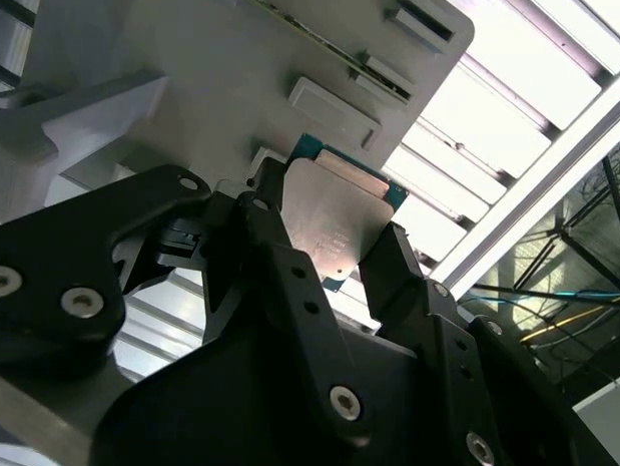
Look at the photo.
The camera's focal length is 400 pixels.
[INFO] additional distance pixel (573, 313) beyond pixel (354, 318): 1.049 m
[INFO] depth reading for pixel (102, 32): 0.221 m
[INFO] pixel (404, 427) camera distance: 0.071 m
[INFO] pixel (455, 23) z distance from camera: 0.200 m
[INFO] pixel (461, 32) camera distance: 0.201 m
